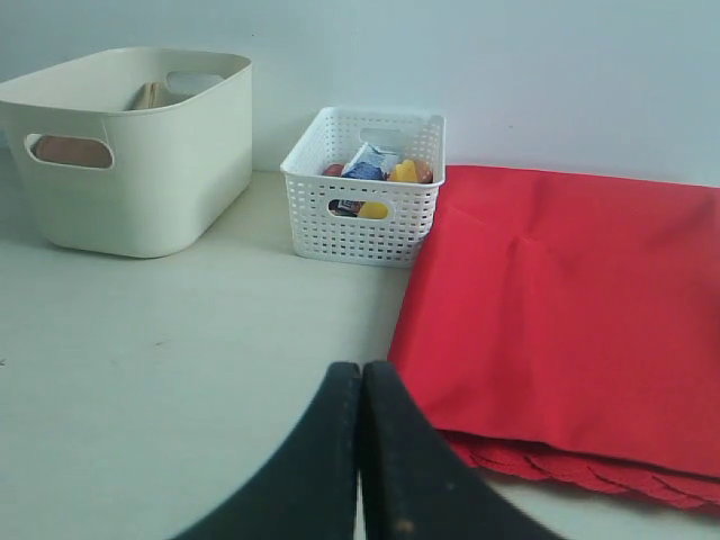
pixel (232,65) distance from viewpoint ... 25.4 inches
which nearer pixel (629,376) vs pixel (685,467) ... pixel (685,467)
camera-nearest of pixel (389,128) and pixel (183,378) ... pixel (183,378)
pixel (605,335) camera depth ... 17.1 inches
